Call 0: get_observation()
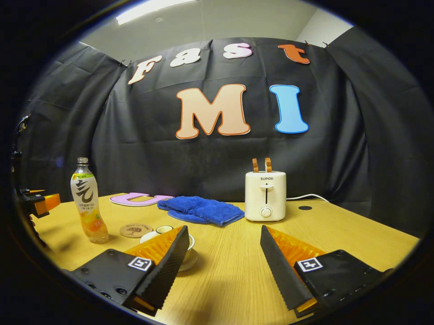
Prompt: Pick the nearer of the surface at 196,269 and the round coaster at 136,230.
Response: surface at 196,269

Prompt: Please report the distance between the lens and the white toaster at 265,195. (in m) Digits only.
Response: 0.397

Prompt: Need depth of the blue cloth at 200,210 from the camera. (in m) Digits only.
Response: 0.473

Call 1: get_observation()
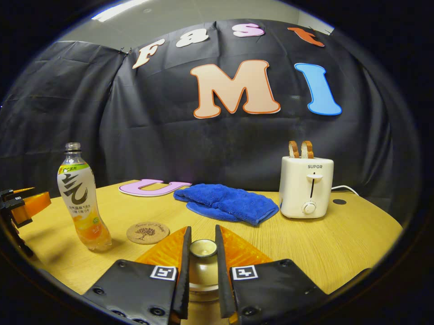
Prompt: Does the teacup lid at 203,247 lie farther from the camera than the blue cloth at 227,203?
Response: no

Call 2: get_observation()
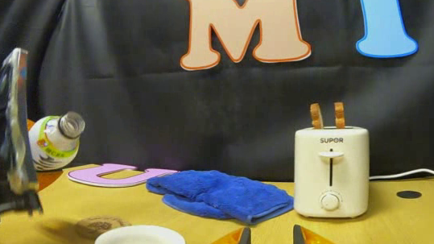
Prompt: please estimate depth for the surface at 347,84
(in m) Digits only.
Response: 0.596

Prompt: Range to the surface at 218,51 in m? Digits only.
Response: 0.743

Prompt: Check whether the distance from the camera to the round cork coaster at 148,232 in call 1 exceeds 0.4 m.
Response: no

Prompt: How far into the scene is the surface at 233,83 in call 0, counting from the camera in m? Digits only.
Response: 0.693

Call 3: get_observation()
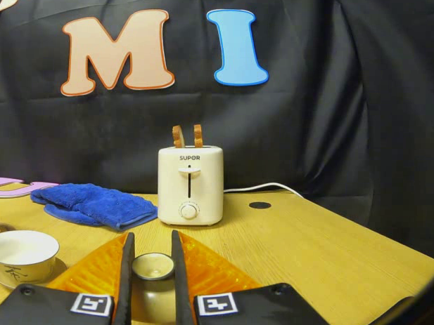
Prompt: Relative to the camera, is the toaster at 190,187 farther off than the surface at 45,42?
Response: no

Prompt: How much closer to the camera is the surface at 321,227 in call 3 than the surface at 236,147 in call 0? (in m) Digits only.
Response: 0.296

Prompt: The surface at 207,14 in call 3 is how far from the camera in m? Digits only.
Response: 0.602

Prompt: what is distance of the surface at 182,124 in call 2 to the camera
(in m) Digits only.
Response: 0.811

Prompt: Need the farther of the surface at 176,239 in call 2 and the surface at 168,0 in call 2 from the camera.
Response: surface at 168,0 in call 2

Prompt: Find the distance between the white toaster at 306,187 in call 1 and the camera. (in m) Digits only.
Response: 0.299

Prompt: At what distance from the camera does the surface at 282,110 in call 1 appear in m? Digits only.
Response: 0.528

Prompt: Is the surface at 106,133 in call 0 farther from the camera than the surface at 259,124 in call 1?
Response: yes

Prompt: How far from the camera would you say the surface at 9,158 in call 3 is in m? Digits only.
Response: 0.600

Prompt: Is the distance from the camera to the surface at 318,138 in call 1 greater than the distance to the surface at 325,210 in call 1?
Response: yes

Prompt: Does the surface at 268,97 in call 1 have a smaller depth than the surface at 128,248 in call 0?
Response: no

